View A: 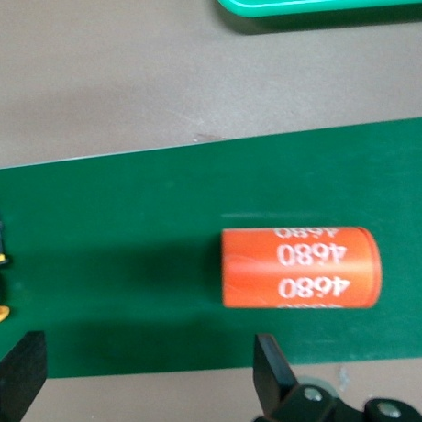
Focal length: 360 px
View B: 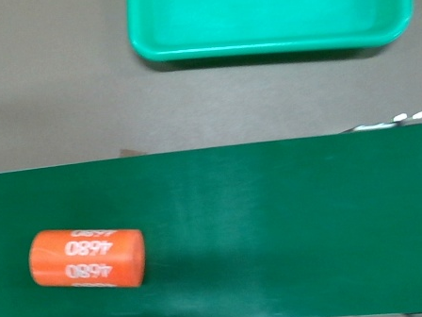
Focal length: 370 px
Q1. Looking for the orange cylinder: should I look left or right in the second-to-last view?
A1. Right

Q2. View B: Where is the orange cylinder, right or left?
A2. Left

